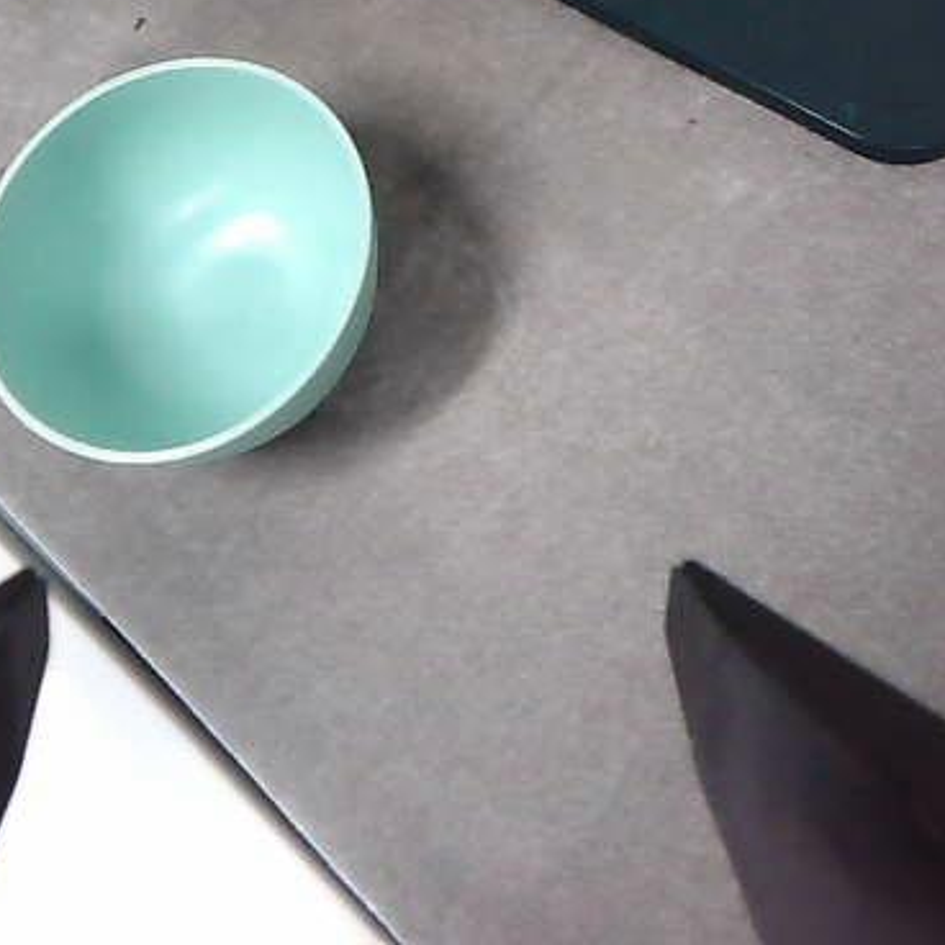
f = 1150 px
Operator: How far is the bowl located at column 178, row 260 in front of your fingers, counting only the gripper's forward direction? Reply in plain English.
Robot: Depth-wise, along the approach, the bowl located at column 178, row 260 lies in front of the fingers by 25cm.
Operator: For alignment with the bowl located at column 178, row 260, would you move the gripper left or right? Reply in plain English.
Robot: From the hand's current position, the bowl located at column 178, row 260 is to the left.
